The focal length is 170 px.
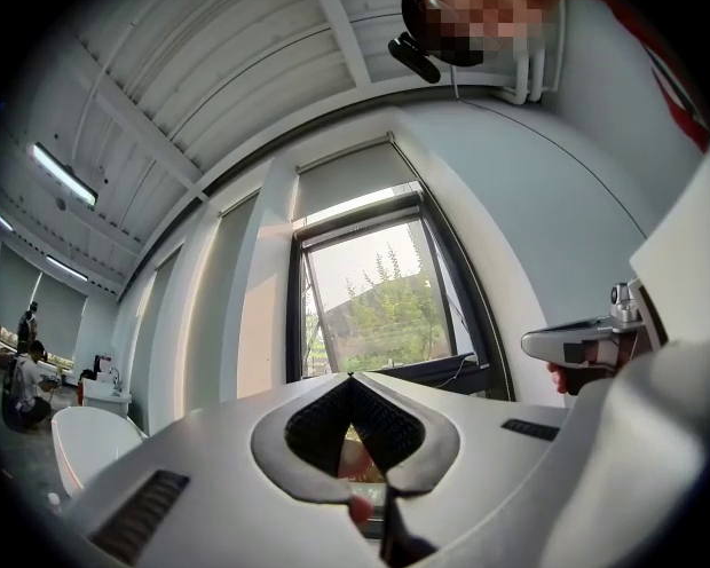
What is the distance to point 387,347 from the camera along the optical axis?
2.892 feet

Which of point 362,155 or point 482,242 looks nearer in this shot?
point 482,242

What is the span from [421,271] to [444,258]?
245 mm

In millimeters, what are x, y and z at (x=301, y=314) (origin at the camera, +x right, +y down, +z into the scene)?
(-238, 135, 746)

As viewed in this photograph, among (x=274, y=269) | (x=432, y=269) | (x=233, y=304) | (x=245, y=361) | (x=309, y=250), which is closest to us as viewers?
(x=245, y=361)

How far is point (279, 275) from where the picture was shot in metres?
0.730

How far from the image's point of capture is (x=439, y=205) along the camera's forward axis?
703 millimetres

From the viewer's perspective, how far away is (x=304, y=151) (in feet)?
3.509

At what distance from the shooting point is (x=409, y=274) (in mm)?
886

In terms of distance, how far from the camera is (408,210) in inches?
32.21

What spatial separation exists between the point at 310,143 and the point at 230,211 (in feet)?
3.127

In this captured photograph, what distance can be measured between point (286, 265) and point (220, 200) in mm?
1203

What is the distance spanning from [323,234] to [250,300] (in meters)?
0.539

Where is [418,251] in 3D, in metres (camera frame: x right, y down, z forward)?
(0.337, -0.175, 0.882)

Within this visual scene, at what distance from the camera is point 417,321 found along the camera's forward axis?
0.864 m

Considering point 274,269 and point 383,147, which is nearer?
point 274,269

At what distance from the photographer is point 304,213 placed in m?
0.937

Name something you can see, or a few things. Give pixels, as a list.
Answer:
- window screen (346, 176)
